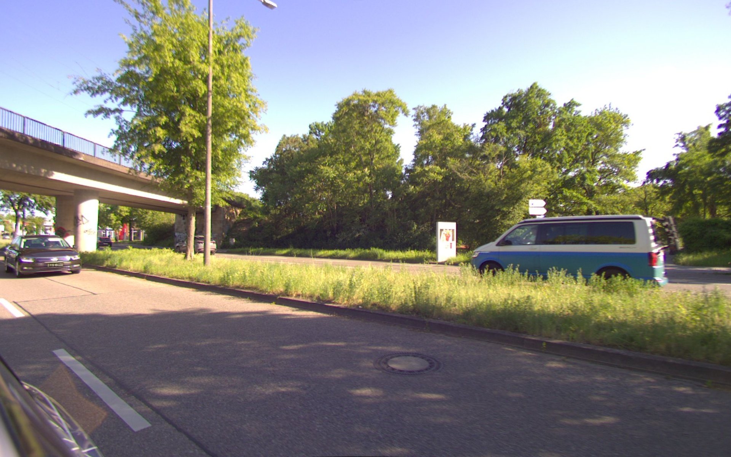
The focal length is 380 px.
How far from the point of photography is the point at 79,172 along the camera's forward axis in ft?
75.4

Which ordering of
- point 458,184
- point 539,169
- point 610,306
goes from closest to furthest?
1. point 610,306
2. point 539,169
3. point 458,184

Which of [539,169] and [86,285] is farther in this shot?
[539,169]

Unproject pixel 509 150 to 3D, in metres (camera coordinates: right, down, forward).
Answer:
(12.16, -6.04, 30.74)

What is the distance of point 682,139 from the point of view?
4873 cm

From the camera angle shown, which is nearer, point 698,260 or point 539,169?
point 698,260

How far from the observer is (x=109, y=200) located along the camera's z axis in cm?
3004

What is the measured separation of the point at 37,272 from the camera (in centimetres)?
1402

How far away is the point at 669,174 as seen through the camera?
151 ft

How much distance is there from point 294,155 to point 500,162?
25.3 m

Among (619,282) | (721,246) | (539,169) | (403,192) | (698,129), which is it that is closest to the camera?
(721,246)

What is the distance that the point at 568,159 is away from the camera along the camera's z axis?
101 ft

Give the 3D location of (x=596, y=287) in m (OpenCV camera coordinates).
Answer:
(5.08, 1.26, 8.16)

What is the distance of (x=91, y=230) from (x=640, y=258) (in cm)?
3030

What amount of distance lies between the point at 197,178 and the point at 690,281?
16155 millimetres

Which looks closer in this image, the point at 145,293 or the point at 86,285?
the point at 145,293

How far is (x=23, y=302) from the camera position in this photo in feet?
29.2

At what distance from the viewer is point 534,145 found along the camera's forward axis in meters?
33.9

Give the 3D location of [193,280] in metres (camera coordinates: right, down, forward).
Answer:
(-4.96, 1.53, 11.33)

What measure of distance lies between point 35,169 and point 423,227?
27.6 metres

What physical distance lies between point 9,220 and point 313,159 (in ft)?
109

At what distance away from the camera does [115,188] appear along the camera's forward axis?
1053 inches

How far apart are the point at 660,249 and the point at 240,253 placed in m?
34.8
